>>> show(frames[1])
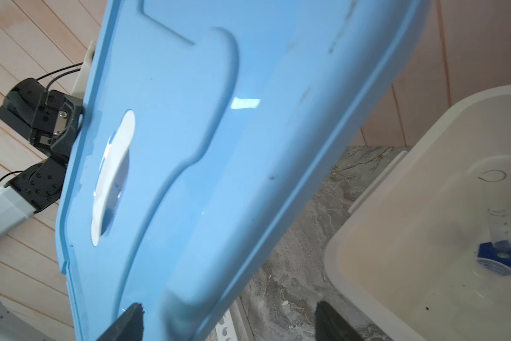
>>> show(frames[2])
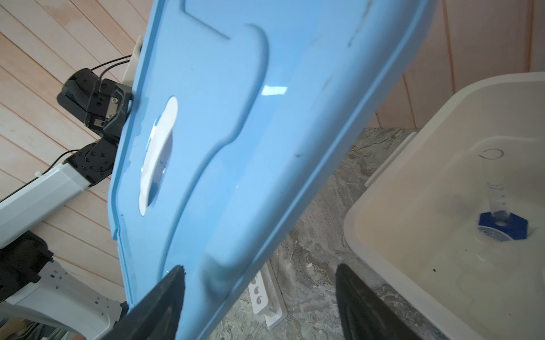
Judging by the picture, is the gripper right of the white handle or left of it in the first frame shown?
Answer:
right
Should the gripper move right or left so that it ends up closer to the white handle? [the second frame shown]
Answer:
left
